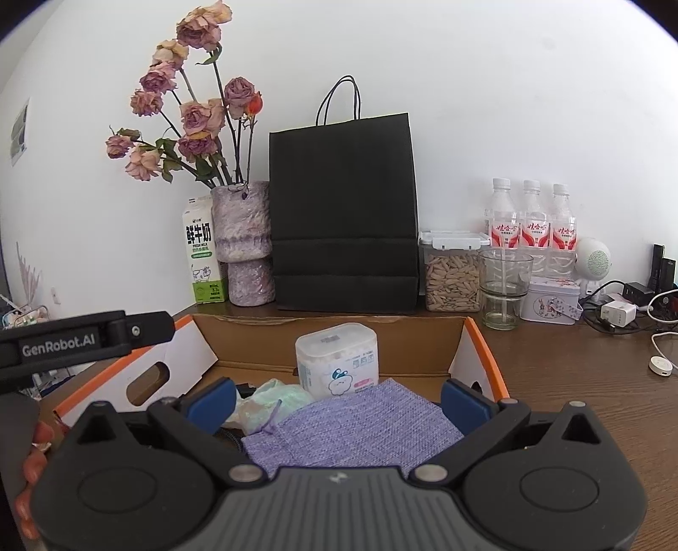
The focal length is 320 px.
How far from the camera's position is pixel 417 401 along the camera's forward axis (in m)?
0.232

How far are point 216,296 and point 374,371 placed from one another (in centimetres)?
49.1

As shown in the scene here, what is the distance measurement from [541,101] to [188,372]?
28.78 inches

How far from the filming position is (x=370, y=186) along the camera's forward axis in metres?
0.466

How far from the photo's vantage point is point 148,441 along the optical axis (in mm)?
74

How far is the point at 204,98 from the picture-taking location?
1.926 ft

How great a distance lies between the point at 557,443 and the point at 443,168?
56.3 centimetres

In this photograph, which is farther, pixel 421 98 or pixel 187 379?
pixel 421 98

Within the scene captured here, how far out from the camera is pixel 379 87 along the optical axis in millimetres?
494

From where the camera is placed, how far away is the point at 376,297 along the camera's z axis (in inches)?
20.34

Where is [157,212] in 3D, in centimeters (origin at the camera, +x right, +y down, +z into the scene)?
(-49.7, -25.5, 72.9)

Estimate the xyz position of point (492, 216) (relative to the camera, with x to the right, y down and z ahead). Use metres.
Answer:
(0.263, -0.155, 0.483)

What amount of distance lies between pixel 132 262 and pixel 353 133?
30.26 inches

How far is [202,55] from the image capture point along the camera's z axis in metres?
0.545

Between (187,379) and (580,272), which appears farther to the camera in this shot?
(580,272)

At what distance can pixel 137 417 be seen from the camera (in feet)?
0.247

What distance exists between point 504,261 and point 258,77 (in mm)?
617

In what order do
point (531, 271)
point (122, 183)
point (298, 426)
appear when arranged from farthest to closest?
point (122, 183), point (531, 271), point (298, 426)

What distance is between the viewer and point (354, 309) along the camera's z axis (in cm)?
53.3

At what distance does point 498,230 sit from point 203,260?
574mm

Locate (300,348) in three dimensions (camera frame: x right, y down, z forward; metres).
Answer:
(-0.030, 0.032, 0.241)

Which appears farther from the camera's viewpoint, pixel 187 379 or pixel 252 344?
pixel 252 344

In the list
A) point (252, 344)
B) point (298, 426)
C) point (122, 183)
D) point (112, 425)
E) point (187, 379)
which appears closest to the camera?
point (112, 425)
